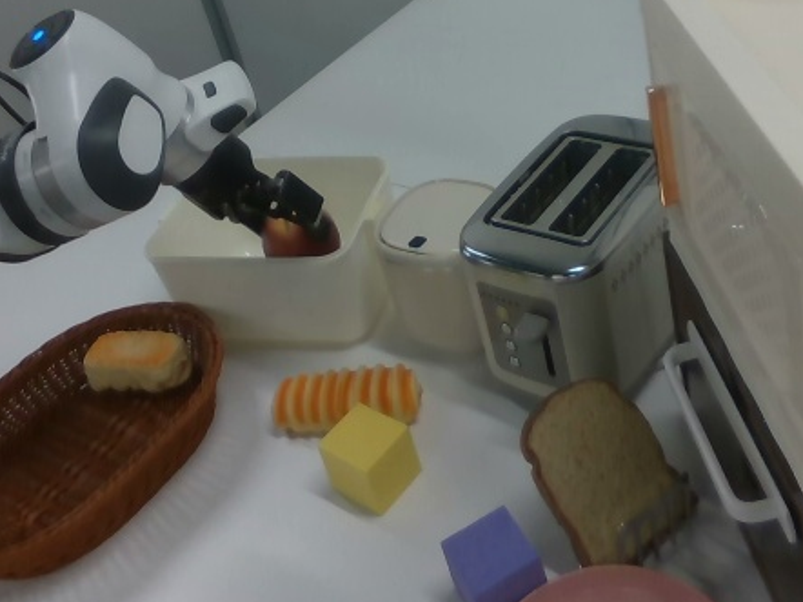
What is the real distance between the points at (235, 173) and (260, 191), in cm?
3.4
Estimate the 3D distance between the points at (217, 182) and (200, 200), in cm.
3.1
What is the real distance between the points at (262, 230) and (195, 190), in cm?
15.6
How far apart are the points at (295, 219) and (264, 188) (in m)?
0.049
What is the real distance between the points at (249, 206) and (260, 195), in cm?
2.0
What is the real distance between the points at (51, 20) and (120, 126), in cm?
12.0
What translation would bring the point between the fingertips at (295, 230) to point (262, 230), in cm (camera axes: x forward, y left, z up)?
1.9, 3.7, -0.1
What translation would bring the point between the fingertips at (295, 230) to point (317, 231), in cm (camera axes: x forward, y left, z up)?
-4.3, -2.7, 0.0
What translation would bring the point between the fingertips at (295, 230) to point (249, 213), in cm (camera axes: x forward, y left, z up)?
0.4, 4.8, 1.7
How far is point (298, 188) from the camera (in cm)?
105.7
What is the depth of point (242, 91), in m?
0.989
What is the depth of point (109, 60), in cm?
91.7
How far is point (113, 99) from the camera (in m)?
0.894
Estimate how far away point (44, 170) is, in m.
0.873
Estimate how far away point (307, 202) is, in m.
1.083
